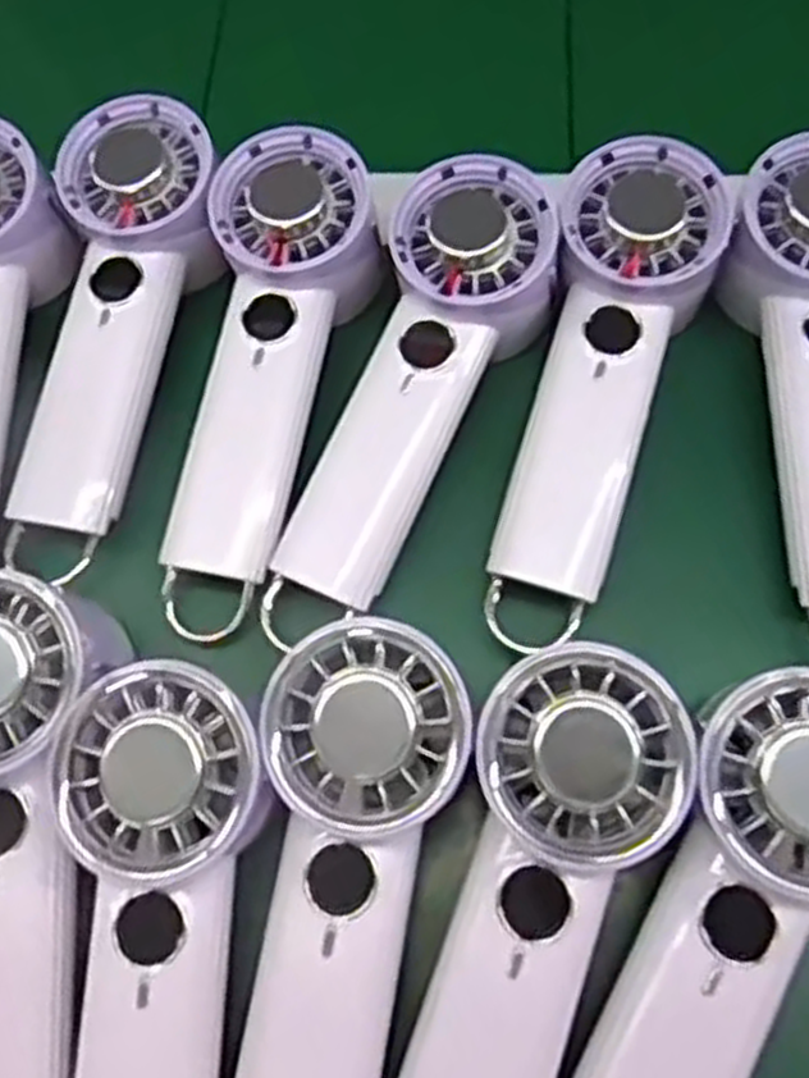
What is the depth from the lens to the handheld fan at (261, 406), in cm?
39.6
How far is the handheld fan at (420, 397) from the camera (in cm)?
38.9
